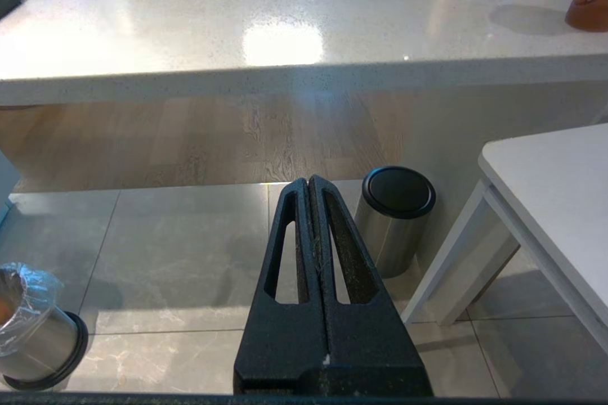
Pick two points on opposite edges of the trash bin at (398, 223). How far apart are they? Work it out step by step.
Real span ≈ 19.1 cm
Endpoints: (357, 208), (422, 233)
Span in pixels = √((422 - 357)² + (233 - 208)²) = 70 px
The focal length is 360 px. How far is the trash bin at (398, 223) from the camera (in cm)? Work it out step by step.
Depth = focal length · real span / span in pixels = 360 · 19.1 / 70 = 98.2 cm
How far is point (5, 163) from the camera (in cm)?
123.7
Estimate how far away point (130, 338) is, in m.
1.04
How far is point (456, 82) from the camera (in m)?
0.45
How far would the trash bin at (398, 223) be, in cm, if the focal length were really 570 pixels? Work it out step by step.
Depth = focal length · real span / span in pixels = 570 · 19.1 / 70 = 155.5 cm
